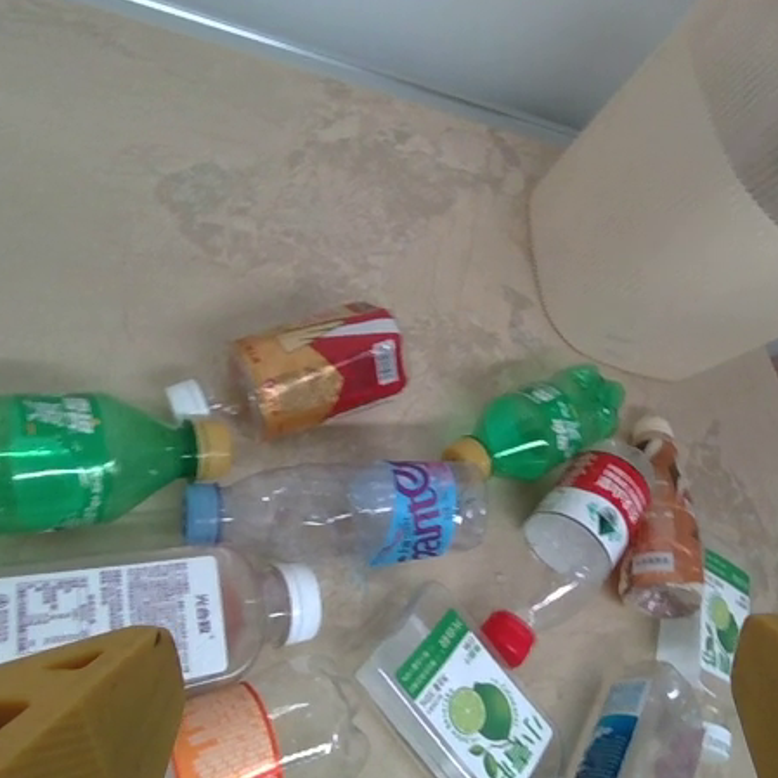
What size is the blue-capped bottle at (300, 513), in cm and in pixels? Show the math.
True size ≈ 15.8 cm
Endpoints: (186, 513), (486, 513)
Size in pixels = 486 - 186 = 300 px
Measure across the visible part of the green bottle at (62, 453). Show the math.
True size ≈ 5.6 cm
Endpoints: (61, 395), (65, 525)
Size in pixels = √((65 - 61)² + (525 - 395)²) = 130 px
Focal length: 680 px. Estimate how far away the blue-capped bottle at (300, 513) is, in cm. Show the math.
Depth = focal length × true size / size in pixels = 680 × 15.8 / 300 = 35.8 cm
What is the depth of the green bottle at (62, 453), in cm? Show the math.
Depth = focal length × true size / size in pixels = 680 × 5.6 / 130 = 29.3 cm
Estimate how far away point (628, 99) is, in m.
0.522
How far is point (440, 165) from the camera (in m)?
0.587
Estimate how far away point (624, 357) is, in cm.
58.7
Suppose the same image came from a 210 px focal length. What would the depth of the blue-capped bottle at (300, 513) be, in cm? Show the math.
Depth = focal length × true size / size in pixels = 210 × 15.8 / 300 = 11.1 cm
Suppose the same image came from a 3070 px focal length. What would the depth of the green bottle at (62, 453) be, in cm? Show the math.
Depth = focal length × true size / size in pixels = 3070 × 5.6 / 130 = 132.2 cm
